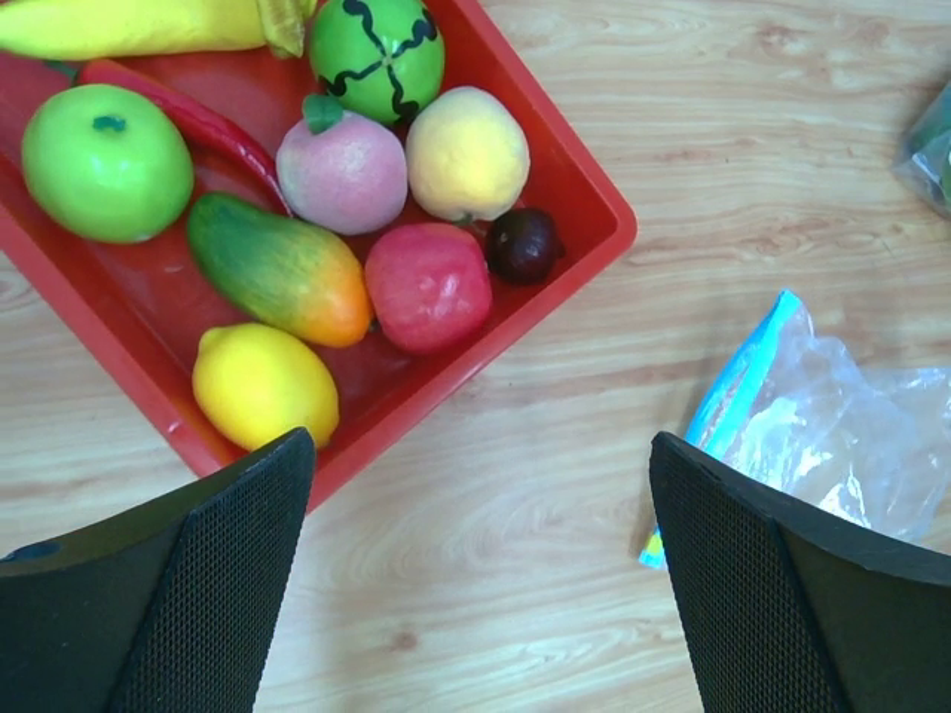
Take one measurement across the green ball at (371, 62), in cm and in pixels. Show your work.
True size ≈ 7.7 cm
Edges: (311, 62), (443, 62)
Size in the image = 443 − 311 = 132 px
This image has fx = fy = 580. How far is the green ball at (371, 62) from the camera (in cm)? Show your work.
Depth = focal length × true size ÷ size in the image = 580 × 7.7 ÷ 132 = 33.8 cm
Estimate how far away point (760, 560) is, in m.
0.089
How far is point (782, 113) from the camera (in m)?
0.506
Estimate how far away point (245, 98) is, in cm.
38.0
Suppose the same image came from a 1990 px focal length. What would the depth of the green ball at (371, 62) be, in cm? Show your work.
Depth = focal length × true size ÷ size in the image = 1990 × 7.7 ÷ 132 = 116.1 cm
